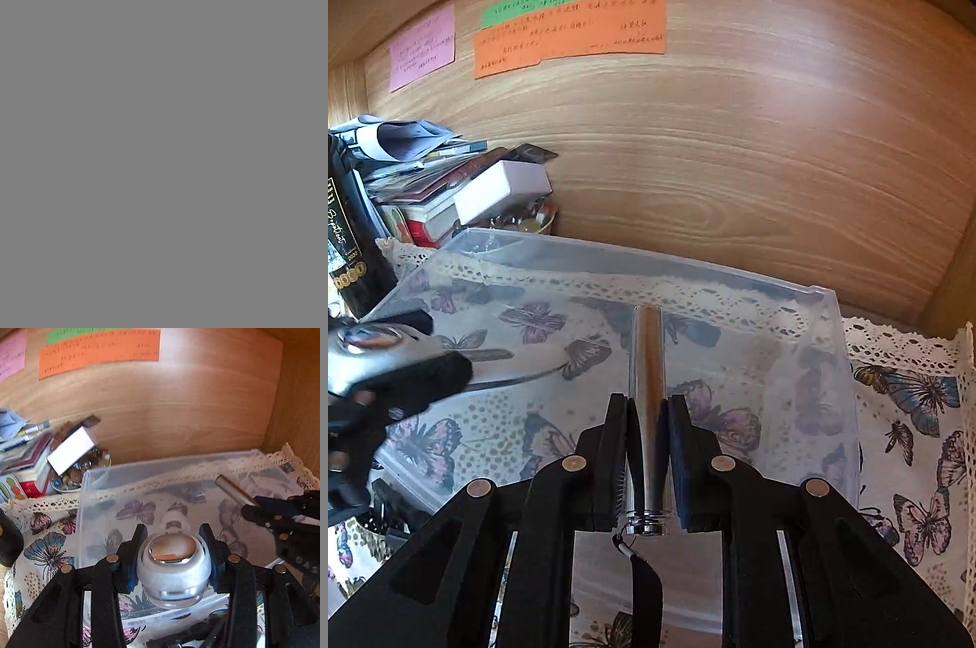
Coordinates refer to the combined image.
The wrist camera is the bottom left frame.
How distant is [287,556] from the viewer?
74 mm

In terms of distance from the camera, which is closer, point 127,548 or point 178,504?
point 127,548

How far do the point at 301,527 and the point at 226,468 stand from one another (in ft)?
0.715

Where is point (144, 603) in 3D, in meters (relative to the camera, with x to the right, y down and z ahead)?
(-0.018, 0.113, 0.127)

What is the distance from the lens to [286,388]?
0.241 m

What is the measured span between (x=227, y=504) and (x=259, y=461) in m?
0.166

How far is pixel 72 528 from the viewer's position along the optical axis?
0.190 metres

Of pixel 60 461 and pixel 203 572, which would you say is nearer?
pixel 203 572

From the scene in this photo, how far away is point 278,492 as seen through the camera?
24.2cm

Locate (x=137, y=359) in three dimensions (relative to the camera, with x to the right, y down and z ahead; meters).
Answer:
(-0.042, -0.207, 0.195)

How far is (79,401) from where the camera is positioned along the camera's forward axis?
0.701ft

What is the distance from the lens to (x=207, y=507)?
22.5 centimetres

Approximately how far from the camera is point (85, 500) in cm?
14.3

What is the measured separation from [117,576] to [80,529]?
0.059m

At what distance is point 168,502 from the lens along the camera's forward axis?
234mm

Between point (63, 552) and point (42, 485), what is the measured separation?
99 mm

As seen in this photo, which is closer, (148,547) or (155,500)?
(148,547)

